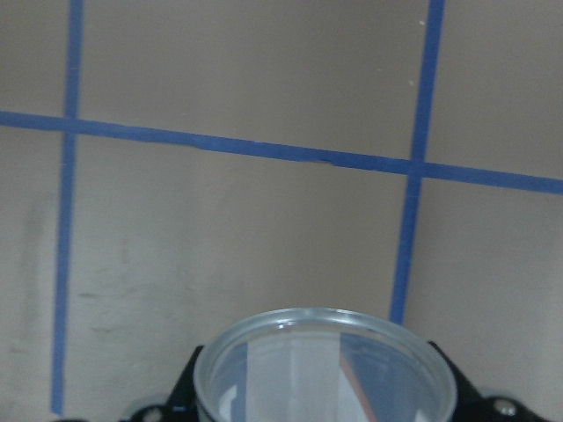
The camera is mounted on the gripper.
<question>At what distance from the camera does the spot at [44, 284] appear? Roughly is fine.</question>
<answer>289 millimetres</answer>
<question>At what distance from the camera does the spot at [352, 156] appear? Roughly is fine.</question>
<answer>270 millimetres</answer>
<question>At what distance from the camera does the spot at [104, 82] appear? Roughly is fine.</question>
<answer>273 millimetres</answer>
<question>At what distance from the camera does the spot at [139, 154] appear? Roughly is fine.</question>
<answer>277 millimetres</answer>
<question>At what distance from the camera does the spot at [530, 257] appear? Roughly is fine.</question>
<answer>271 millimetres</answer>
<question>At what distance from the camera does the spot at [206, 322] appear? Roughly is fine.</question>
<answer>286 millimetres</answer>
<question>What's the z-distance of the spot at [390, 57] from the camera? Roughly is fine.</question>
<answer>262 millimetres</answer>
